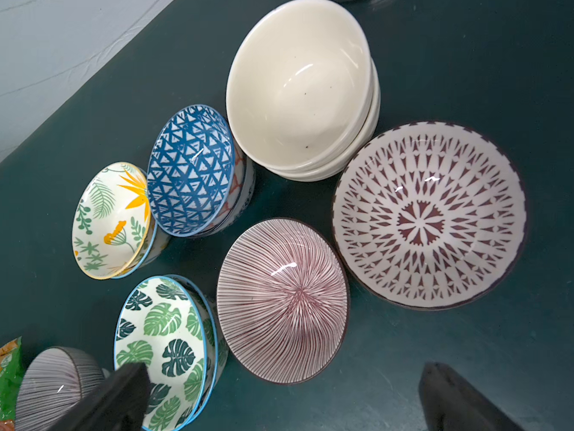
<question>Advance the TCP 160mm along its approach direction: would it remain short of the top cream bowl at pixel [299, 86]?</question>
<answer>yes</answer>
<question>Does the top cream bowl lie left or right of the jaws? Use a full sentence.</question>
<answer>Measured against the claw, the top cream bowl lies right.</answer>
